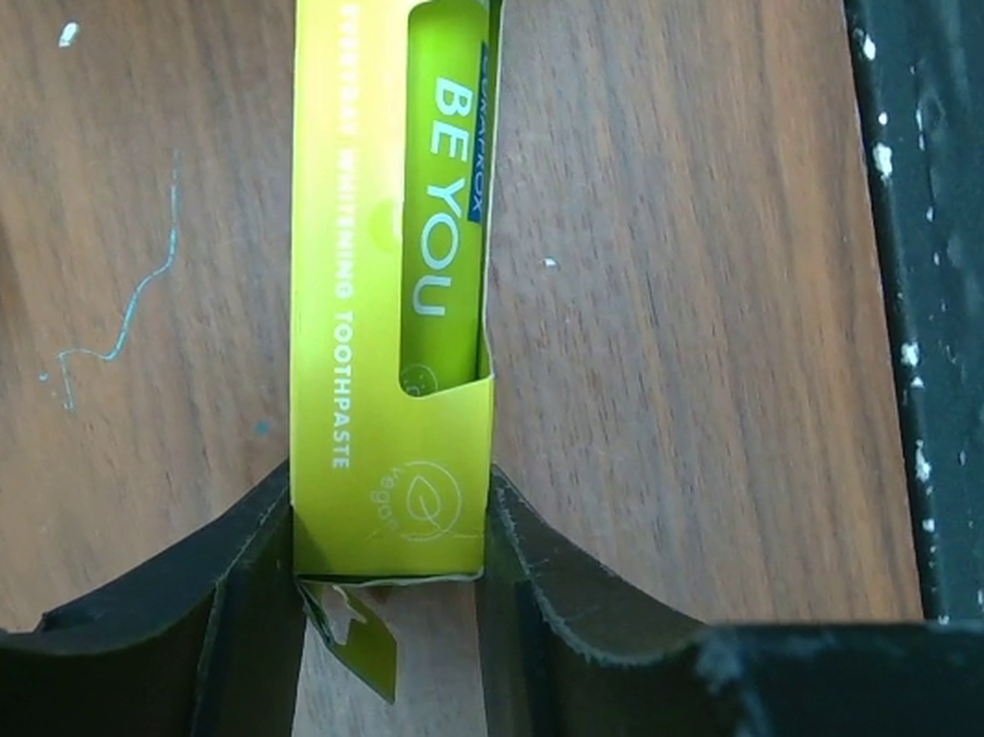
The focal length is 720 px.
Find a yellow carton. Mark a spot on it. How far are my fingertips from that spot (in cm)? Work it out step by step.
Where the fingertips would meet: pixel (394, 478), depth ~ 14.8 cm
Yellow carton: pixel (396, 279), depth ~ 11.4 cm
Forward = object depth - fingertip depth = 11.4 - 14.8 = -3.4 cm
Right of the fingertips ~ 0.2 cm
Down from the fingertips ~ -3.7 cm
Total distance = sqrt(forward**2 + right**2 + down**2) = sqrt((-3.4)**2 + 0.2**2 + (-3.7)**2) = 5.0 cm
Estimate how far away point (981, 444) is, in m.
0.154
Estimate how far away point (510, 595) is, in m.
0.086
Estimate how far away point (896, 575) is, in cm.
15.8
